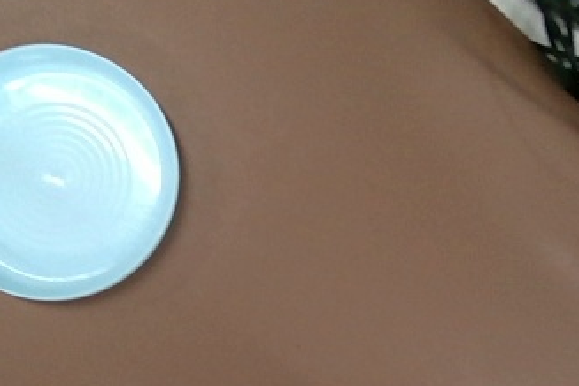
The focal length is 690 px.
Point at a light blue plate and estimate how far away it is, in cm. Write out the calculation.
Pixel: (46, 151)
Edge pixels: (47, 45), (47, 300)
Span in the image = 300 − 45 = 255 px
Real span ≈ 18.6 cm
Depth = focal length × real span ÷ span in the image = 690 × 18.6 ÷ 255 = 50.3 cm
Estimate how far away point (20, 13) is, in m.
0.508
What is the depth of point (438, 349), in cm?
54.2
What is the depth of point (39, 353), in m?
0.517
